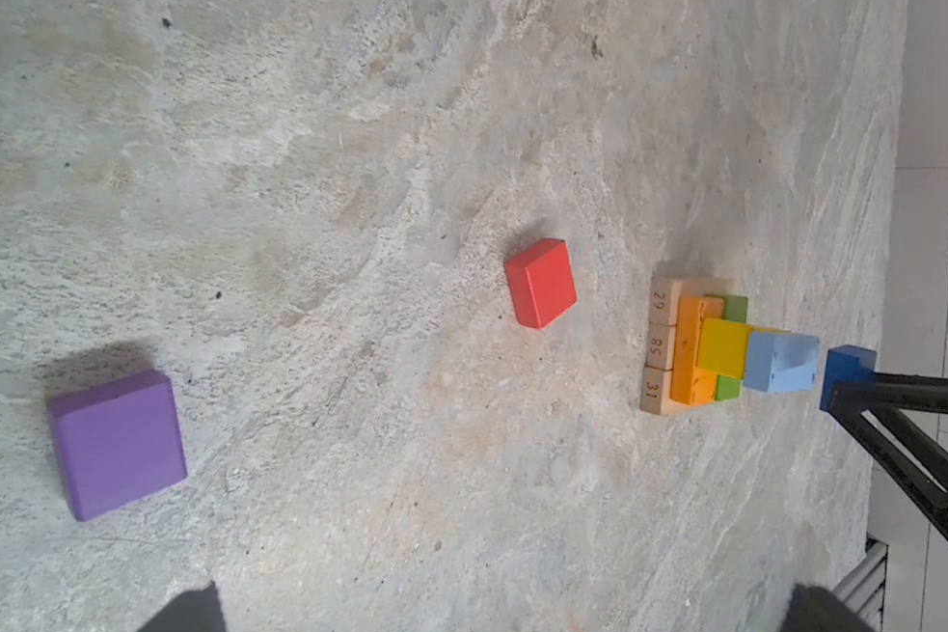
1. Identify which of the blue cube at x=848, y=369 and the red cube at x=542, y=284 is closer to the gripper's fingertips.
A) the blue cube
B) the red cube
B)
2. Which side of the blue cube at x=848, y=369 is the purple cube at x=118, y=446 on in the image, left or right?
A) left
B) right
A)
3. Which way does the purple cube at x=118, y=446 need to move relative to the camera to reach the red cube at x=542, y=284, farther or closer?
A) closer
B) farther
B)
